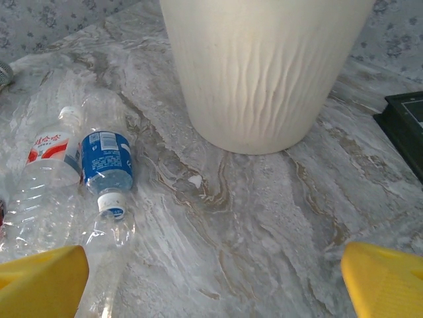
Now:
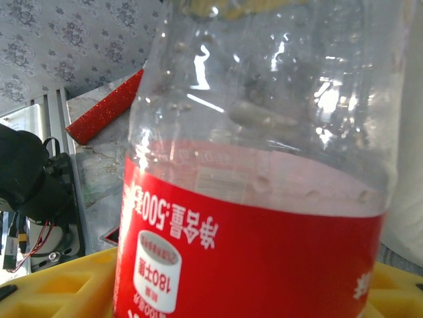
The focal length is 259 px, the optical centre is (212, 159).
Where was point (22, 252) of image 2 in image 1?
out of view
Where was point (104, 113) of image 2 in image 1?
out of view
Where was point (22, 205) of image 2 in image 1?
out of view
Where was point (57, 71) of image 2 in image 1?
out of view
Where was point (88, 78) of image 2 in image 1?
out of view
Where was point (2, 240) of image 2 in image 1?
out of view
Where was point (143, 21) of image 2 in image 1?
out of view
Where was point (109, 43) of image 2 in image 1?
out of view
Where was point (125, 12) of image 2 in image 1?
out of view
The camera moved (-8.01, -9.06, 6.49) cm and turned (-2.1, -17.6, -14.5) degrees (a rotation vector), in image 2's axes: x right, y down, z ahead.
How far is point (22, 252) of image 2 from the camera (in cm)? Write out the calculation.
Same point in image 1: out of view, so can't triangulate
Depth ≈ 36.1 cm
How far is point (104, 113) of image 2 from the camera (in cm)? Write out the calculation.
Same point in image 1: out of view, so can't triangulate
Depth ≈ 47.3 cm
